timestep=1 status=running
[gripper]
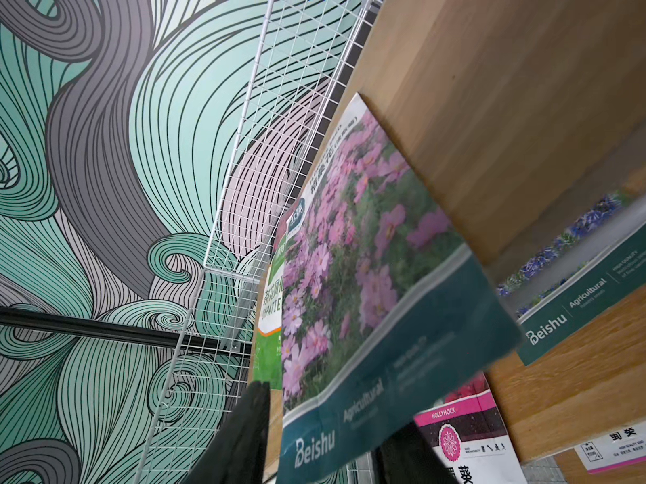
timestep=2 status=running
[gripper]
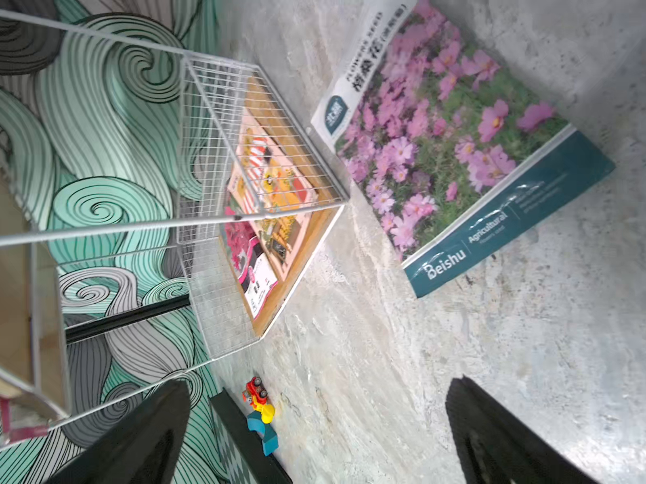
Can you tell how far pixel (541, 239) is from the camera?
13.9 cm
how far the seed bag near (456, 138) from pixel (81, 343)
101.2 cm
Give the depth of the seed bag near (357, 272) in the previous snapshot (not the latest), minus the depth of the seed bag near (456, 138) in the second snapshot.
-4.8 cm
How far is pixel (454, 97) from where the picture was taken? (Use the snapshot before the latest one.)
9.3 cm
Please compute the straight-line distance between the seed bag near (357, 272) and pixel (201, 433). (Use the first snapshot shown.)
76.0 cm
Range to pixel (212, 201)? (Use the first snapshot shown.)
46.6 cm
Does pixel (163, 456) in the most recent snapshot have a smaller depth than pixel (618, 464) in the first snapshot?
Yes
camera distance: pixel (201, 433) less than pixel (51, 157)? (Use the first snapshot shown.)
No
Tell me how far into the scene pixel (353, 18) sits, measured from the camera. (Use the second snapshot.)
19.1 cm
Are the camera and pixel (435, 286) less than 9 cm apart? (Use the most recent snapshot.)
No
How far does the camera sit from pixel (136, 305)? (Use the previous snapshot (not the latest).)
64.9 cm
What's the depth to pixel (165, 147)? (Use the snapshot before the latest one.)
39.4 cm
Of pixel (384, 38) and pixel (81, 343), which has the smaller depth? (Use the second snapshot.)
Pixel (384, 38)
